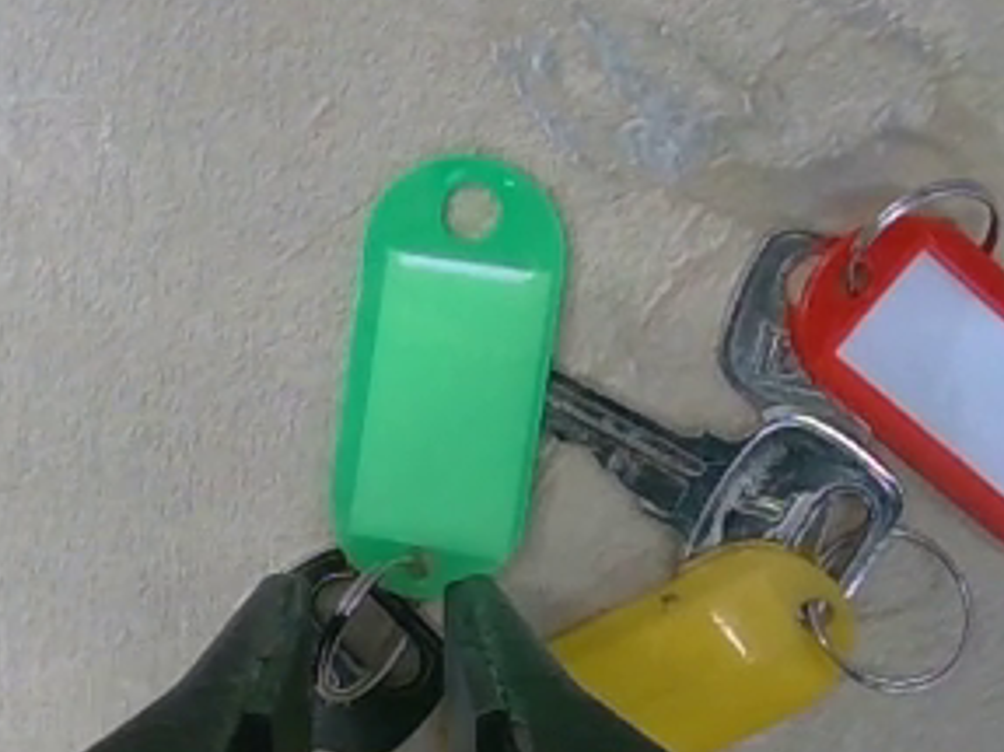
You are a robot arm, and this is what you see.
- Need depth of the red tag located at [911, 334] from the camera. Report lengths in cm. Tell me briefly.
- In this image, the depth of the red tag located at [911, 334] is roughly 14.8 centimeters.
- If I'm looking through this camera, how far away is the yellow tag located at [701, 659], in cm? Tell me briefly.
- The camera is separated from the yellow tag located at [701, 659] by 15.5 centimeters.
- How far should the jaws open to grab the green tag located at [460, 285], in cm? Tell me briefly.
- The width of the green tag located at [460, 285] is 2.2 centimeters.
